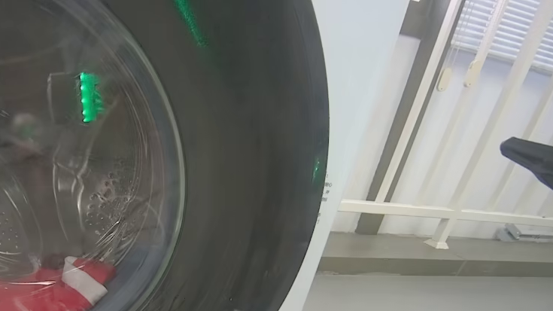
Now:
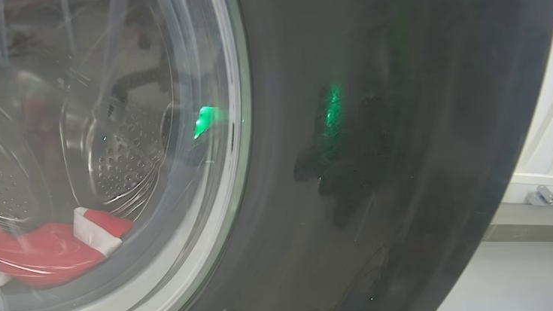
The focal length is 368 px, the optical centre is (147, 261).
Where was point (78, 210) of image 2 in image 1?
[68, 259]
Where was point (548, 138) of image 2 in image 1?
[515, 178]
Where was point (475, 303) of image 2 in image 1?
out of view
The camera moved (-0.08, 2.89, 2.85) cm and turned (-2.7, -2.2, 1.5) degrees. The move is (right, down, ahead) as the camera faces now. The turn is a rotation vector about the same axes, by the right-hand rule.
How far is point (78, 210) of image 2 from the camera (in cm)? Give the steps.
Match in image 1: (68, 259)
Lens distortion: small
Corrected for the turn = (68, 259) rotated by (2.7, 2.2, -1.5) degrees = (82, 244)
Shift in y = 244 - 210 = 34 px
Pixels from centre = 244 - 261 = -17 px
Depth = (focal length · move down - pixels from centre · move ahead) / shift = (368 · 2.89 - (-17) · 2.85) / 34 = (1063.52 - (-48.45)) / 34 = 1111.97 / 34 = 32.7 cm
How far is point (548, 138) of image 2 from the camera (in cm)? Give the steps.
Match in image 1: (515, 178)
Lens distortion: too large to triangulate
Depth ≈ 124.4 cm
